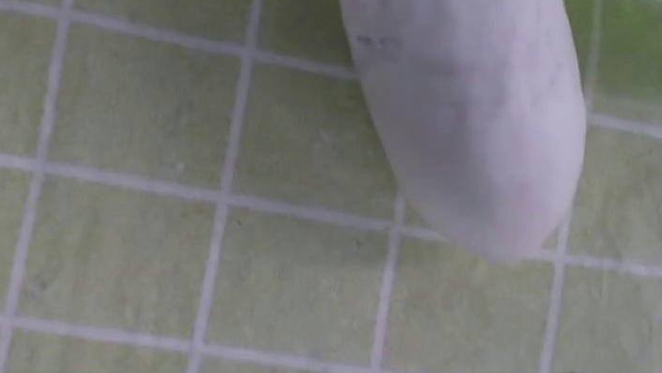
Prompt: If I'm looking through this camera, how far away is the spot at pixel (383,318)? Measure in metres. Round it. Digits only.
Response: 0.23

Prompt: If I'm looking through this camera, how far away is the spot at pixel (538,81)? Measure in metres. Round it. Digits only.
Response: 0.19

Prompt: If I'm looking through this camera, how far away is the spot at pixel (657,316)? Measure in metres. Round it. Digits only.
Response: 0.23

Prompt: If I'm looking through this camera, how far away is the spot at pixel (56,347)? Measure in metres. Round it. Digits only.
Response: 0.23

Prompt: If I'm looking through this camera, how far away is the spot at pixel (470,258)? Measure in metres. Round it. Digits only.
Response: 0.23

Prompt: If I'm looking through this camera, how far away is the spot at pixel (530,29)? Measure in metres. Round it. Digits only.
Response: 0.19

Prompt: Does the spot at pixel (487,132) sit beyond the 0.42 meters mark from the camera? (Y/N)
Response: N

